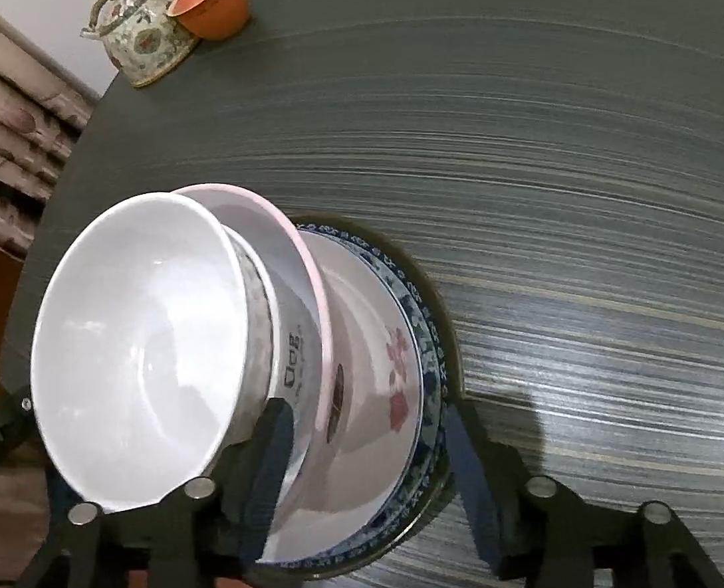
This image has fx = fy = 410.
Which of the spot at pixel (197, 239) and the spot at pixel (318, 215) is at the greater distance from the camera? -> The spot at pixel (318, 215)
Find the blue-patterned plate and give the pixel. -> (427, 318)
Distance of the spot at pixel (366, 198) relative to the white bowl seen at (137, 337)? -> Approx. 0.155m
